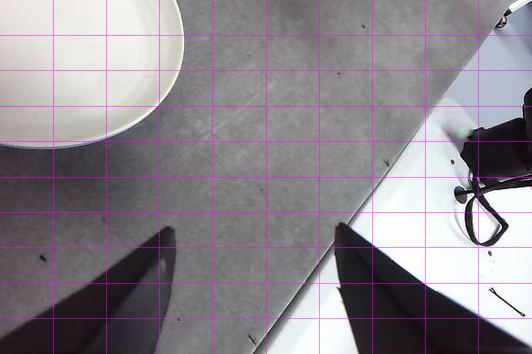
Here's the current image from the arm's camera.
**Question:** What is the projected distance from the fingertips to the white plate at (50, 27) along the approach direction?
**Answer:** 207 mm

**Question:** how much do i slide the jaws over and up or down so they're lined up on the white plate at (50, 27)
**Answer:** 151 mm left, 40 mm up

